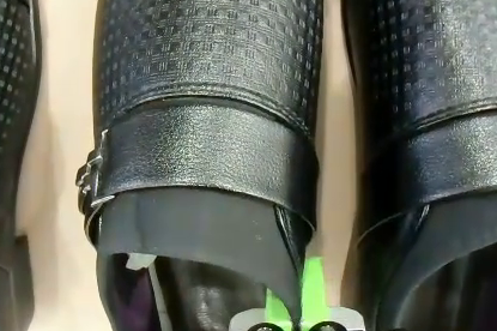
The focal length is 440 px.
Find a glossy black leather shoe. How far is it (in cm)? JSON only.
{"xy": [199, 176], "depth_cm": 10.5}
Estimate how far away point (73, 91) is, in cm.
18.0
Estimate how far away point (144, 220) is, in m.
0.099
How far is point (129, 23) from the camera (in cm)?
12.6
